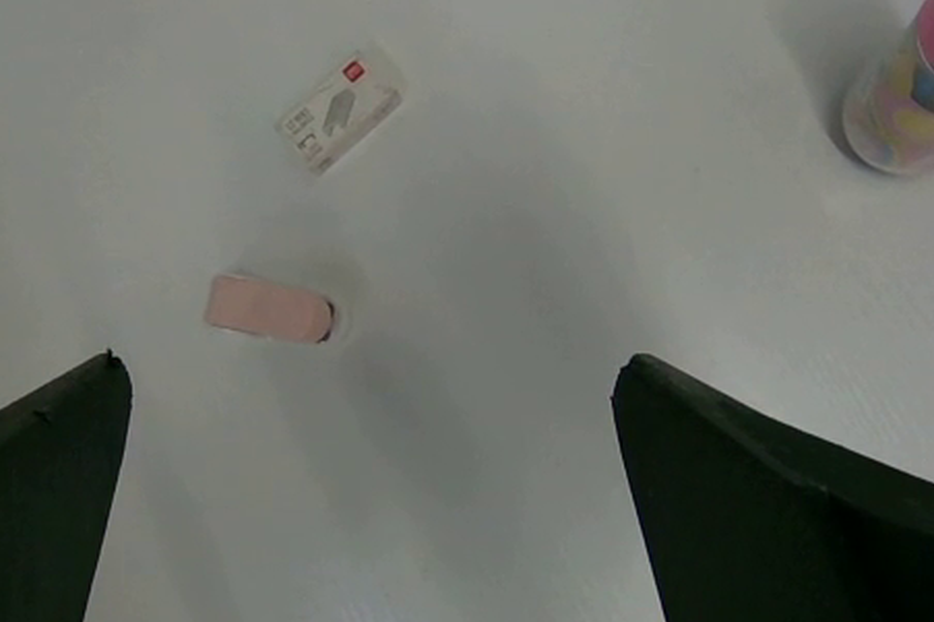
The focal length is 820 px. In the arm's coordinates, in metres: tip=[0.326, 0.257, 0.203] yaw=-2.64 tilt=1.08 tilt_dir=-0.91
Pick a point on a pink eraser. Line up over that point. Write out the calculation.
Pink eraser: pixel (255, 306)
Where the gripper would land: (516, 397)
Error right in the picture: about -0.108 m
Error up in the picture: about 0.040 m
Picture right, in the arm's axes = (cos(yaw), sin(yaw)) = (cos(-2.64), sin(-2.64)) = (-0.877, -0.481)
Picture up, in the arm's axes = (-sin(yaw), cos(yaw)) = (0.481, -0.877)
Move = error right * picture right + error up * picture up = -0.108 * (-0.877, -0.481) + 0.040 * (0.481, -0.877) = (0.114, 0.017) m
Target = tip + move = (0.326, 0.257) + (0.114, 0.017) = (0.440, 0.274) m
Distance to move = sqrt(0.114^2 + 0.017^2) = 0.115 m
Lined up before the move (within 0.02 m)? 0.115 >= 0.02, so no
